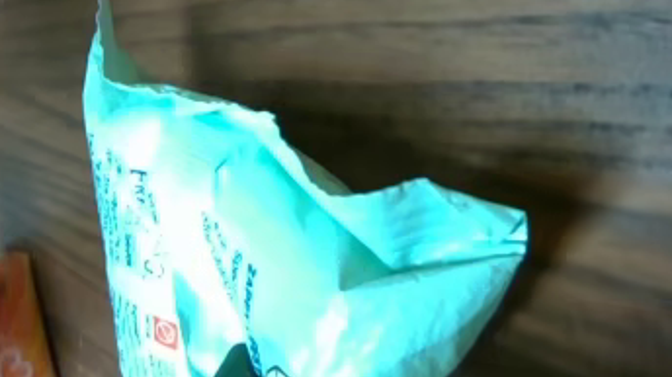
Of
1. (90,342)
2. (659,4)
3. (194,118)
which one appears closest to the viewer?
(659,4)

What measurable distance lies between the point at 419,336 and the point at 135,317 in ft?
0.192

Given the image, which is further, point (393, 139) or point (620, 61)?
point (393, 139)

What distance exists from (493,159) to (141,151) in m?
0.053

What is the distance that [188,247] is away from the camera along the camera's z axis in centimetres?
9.3

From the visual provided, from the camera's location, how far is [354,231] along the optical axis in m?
0.076

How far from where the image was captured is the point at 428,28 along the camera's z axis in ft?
0.298

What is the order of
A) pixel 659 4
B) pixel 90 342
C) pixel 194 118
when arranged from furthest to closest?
pixel 90 342
pixel 194 118
pixel 659 4

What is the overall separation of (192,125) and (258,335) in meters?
0.032

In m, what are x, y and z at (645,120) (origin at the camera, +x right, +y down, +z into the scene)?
(0.037, -0.008, 0.076)

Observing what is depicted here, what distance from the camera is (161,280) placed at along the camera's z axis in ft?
0.332

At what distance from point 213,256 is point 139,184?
2.1cm

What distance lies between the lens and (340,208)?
0.076 metres

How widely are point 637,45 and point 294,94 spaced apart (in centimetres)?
5.6

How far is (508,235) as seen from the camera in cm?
7.4

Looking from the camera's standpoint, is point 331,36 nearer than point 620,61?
No

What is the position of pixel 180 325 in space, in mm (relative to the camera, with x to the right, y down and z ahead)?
(-24, 21, 100)

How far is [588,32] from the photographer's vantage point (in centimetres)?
7.7

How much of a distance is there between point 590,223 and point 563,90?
0.057ft

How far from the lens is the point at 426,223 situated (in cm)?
7.5

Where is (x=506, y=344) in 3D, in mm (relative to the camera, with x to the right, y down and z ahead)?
(25, 23, 96)

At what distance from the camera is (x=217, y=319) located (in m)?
0.093
